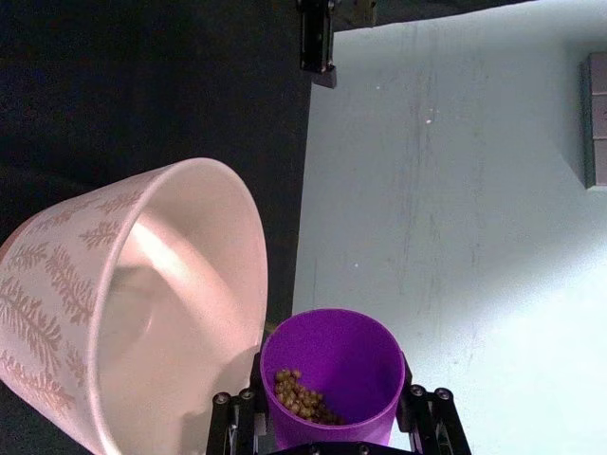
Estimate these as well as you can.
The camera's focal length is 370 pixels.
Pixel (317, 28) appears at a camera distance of two hundred fifty-two millimetres.
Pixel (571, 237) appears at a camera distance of six hundred ninety-four millimetres.
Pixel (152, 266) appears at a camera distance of two hundred twenty-two millimetres.
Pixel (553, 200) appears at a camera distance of seven hundred twelve millimetres.
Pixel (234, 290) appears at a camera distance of two hundred twenty-eight millimetres.
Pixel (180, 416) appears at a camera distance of one hundred eighty-eight millimetres.
